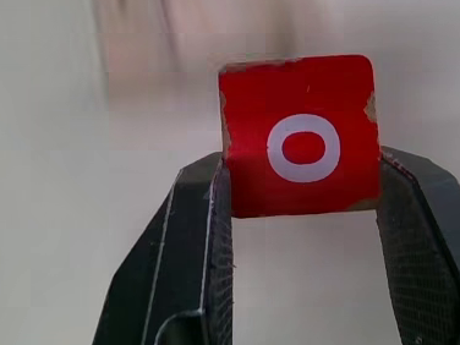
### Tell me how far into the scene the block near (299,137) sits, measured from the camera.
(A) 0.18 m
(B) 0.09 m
B

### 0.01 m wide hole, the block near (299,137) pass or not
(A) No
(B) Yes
A

